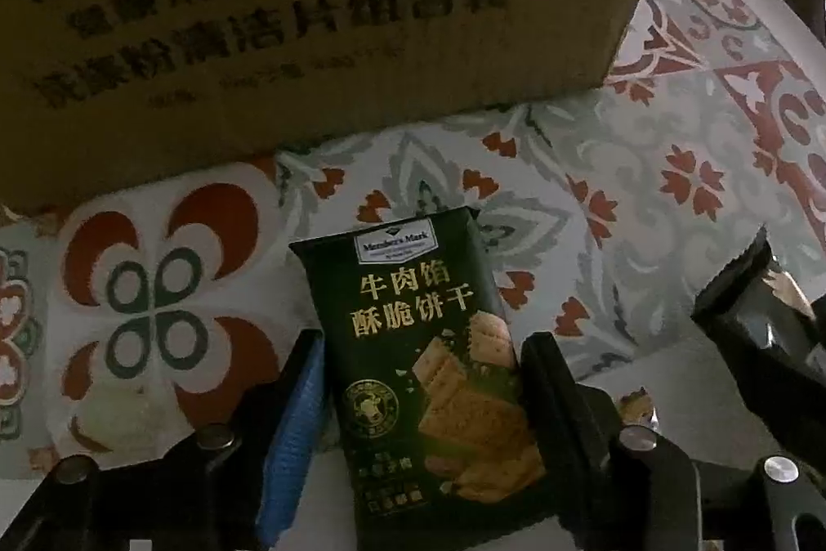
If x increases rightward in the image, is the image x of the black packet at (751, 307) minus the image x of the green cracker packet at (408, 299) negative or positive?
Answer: positive
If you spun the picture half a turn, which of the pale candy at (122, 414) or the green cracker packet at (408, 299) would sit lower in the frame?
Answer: the green cracker packet
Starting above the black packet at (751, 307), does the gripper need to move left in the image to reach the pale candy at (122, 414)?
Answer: yes
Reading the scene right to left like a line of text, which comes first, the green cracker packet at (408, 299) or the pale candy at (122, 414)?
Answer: the green cracker packet
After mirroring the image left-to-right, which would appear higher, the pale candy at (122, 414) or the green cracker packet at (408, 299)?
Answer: the green cracker packet
